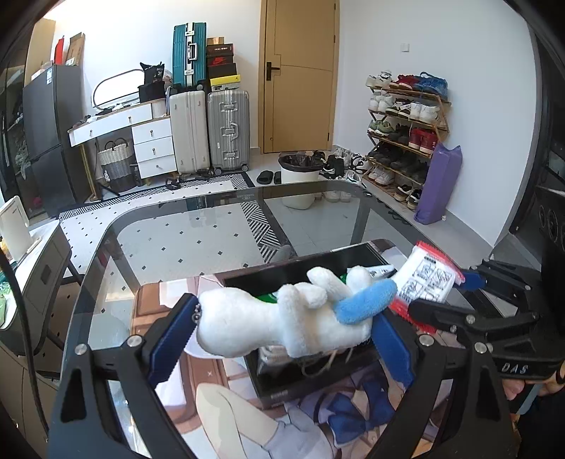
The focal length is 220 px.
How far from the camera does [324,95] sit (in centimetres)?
212.4

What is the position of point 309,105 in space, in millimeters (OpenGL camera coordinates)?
(315, 1481, -2150)

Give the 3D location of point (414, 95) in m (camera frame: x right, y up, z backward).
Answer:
(0.915, 0.965, -1.058)

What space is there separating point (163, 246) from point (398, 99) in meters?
1.784

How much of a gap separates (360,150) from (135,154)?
87.69 inches

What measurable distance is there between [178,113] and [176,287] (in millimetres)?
1636

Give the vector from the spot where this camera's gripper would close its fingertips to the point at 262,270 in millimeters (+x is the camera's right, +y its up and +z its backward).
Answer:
(-18, -1, -81)

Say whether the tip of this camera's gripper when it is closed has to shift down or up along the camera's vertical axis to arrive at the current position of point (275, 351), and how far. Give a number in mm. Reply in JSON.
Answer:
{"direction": "down", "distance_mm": 49}

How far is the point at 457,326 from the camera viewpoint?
3.74 inches

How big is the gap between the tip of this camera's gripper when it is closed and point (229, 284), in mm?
88

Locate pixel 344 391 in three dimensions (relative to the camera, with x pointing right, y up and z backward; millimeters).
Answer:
(64, -159, -172)

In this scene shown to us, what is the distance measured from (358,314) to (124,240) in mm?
471

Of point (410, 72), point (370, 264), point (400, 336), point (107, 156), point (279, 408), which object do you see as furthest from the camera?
point (107, 156)

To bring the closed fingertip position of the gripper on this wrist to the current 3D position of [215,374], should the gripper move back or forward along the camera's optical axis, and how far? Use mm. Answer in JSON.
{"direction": "forward", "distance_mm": 53}

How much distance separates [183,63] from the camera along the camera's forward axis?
116.1 centimetres

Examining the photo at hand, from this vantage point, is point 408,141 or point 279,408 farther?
point 408,141

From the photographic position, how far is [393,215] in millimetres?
478

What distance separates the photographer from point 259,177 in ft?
5.462

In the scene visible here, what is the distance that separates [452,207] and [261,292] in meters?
1.672

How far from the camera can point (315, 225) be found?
465 millimetres

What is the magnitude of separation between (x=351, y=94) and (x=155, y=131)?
2.000m

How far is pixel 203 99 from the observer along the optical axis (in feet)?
4.546

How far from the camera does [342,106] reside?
2.149 m

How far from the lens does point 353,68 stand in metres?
1.742

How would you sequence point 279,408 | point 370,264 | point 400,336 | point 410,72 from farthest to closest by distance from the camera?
point 410,72, point 370,264, point 279,408, point 400,336

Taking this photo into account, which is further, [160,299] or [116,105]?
[116,105]

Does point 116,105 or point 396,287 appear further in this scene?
point 116,105
